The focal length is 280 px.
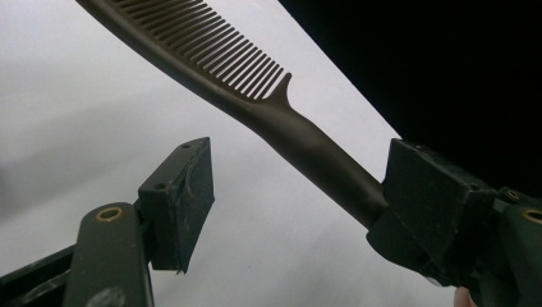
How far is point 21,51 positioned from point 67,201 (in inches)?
4.21

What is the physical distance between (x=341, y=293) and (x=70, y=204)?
19.0 cm

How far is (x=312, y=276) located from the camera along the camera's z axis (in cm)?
20.3

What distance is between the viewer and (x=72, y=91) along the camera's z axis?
0.18 meters

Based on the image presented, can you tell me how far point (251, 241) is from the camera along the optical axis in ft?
0.63

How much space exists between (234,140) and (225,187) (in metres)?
0.04

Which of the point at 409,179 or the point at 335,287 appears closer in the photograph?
the point at 409,179

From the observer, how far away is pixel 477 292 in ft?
0.26

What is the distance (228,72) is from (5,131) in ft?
0.45

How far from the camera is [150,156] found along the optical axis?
0.610 ft

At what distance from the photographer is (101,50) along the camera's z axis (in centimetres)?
20.7

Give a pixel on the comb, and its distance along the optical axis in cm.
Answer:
(307, 145), 10.8 cm

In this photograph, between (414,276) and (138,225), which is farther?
(414,276)

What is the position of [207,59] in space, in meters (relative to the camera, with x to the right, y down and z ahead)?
(-0.025, -0.037, 0.108)

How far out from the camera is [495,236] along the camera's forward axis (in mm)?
69

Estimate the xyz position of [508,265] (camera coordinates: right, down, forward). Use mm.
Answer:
(55, 26, 64)

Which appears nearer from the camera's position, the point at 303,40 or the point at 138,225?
the point at 138,225

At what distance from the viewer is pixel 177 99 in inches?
8.67
